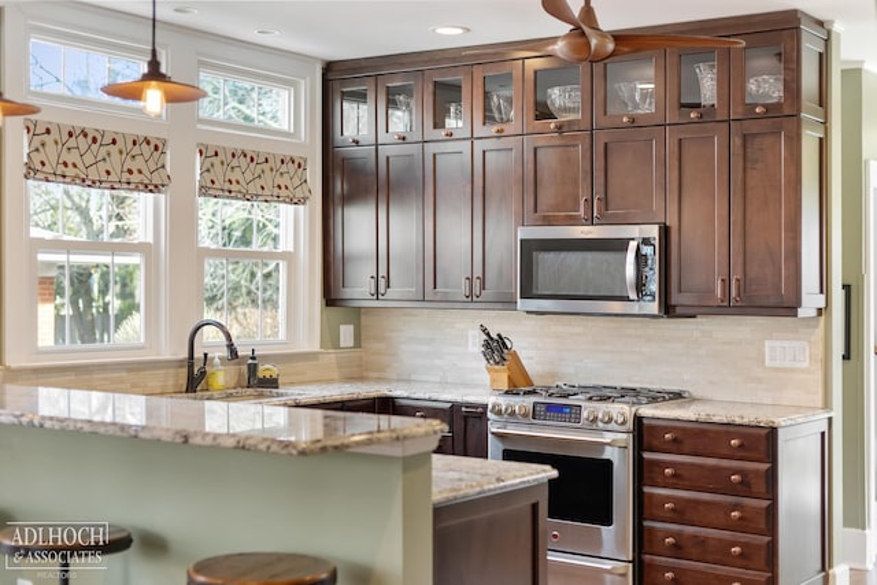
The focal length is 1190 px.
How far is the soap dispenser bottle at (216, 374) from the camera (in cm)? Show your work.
Edge pixels: (216, 354), (216, 391)
Real size ≈ 18.1 cm
Size in the image = 391 - 354 = 37 px
Depth = focal length × real size / size in the image = 1190 × 18.1 / 37 = 582.1 cm
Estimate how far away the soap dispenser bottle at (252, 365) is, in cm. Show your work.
Edge pixels: (252, 348), (252, 387)
Real size ≈ 19.7 cm
Size in the image = 387 - 348 = 39 px
Depth = focal length × real size / size in the image = 1190 × 19.7 / 39 = 601.1 cm
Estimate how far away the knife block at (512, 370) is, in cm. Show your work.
Edge pixels: (509, 350), (528, 387)
Real size ≈ 21.1 cm
Size in the image = √((528 - 509)² + (387 - 350)²) = 42 px
Depth = focal length × real size / size in the image = 1190 × 21.1 / 42 = 597.8 cm
